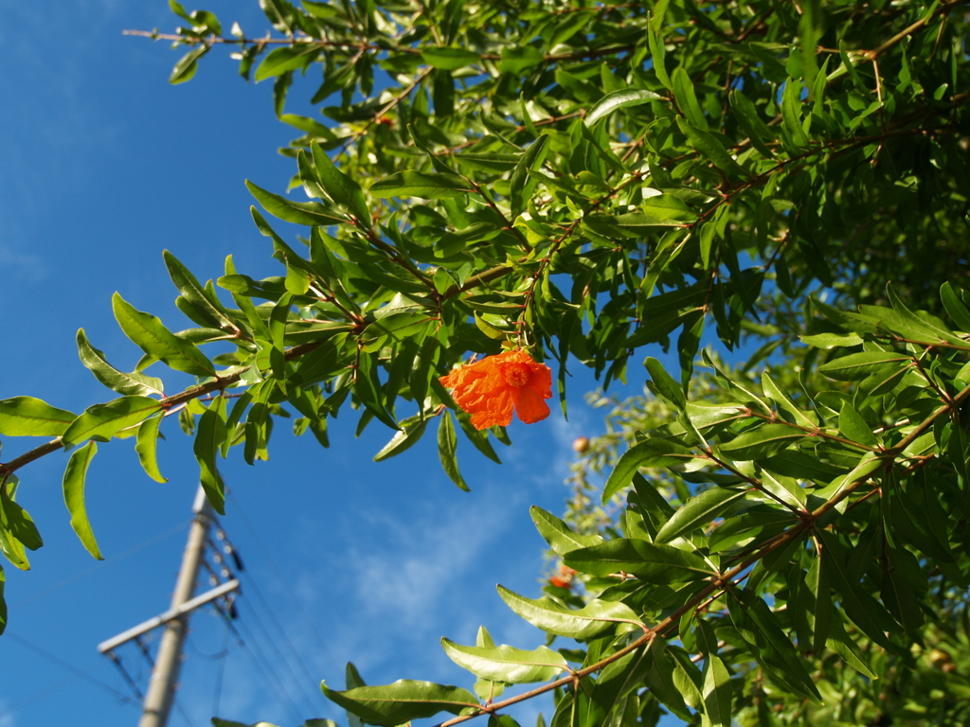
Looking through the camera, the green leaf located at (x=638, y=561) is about 39.1 centimetres away.
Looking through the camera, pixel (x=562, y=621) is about 41.4 centimetres away.
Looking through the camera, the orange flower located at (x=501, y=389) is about 45.1 centimetres away.
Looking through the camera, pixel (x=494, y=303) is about 46.1 centimetres away.
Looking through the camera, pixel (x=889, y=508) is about 41.8 centimetres away.
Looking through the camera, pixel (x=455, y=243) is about 47.1 centimetres away.
